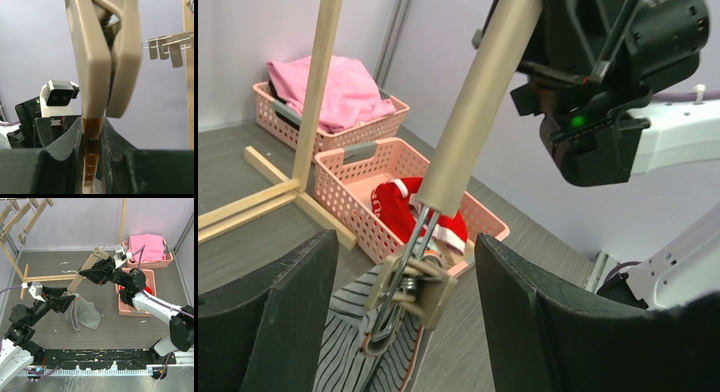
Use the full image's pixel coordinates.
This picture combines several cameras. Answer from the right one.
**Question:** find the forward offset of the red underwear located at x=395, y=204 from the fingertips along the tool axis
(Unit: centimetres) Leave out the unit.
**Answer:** 25.4

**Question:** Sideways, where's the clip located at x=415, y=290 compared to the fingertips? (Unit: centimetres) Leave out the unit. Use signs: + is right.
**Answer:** +0.5

